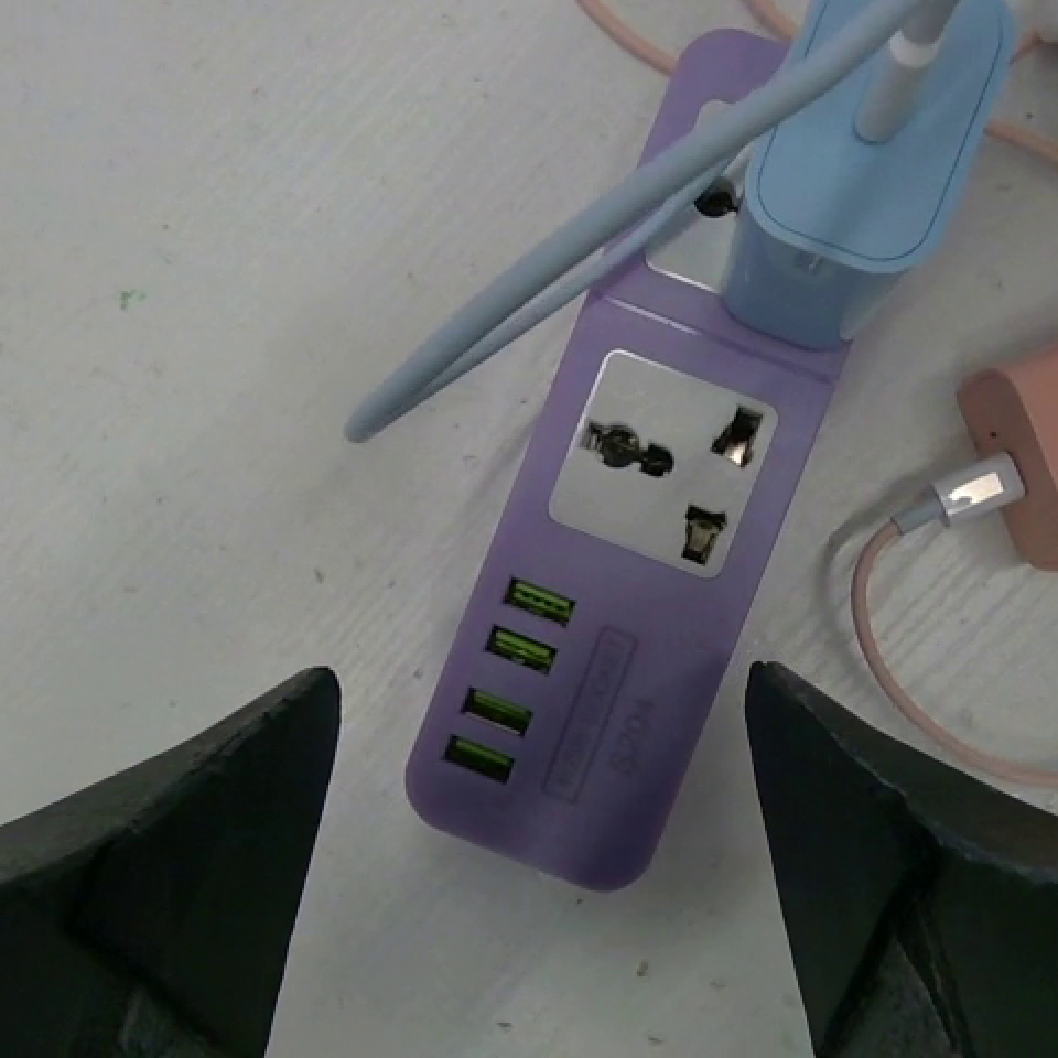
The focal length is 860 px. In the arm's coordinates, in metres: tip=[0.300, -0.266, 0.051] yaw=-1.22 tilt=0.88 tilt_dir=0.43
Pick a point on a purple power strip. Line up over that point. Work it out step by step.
Purple power strip: at (569, 794)
Spot straight below the gripper: (550, 672)
Gap right in the picture ~ 0.003 m
Gap up in the picture ~ -0.023 m
Picture right, in the arm's axes = (cos(yaw), sin(yaw)) = (cos(-1.22), sin(-1.22)) = (0.344, -0.939)
Picture up, in the arm's axes = (-sin(yaw), cos(yaw)) = (0.939, 0.344)
Move = gap right * picture right + gap up * picture up = 0.003 * (0.344, -0.939) + (-0.023) * (0.939, 0.344) = (-0.021, -0.011) m
Goal = tip + move = (0.300, -0.266) + (-0.021, -0.011) = (0.279, -0.277) m
Distance to move = sqrt((-0.021)**2 + (-0.011)**2) = 0.024 m
Lined up already (within 0.02 m)? 0.024 >= 0.02, so no
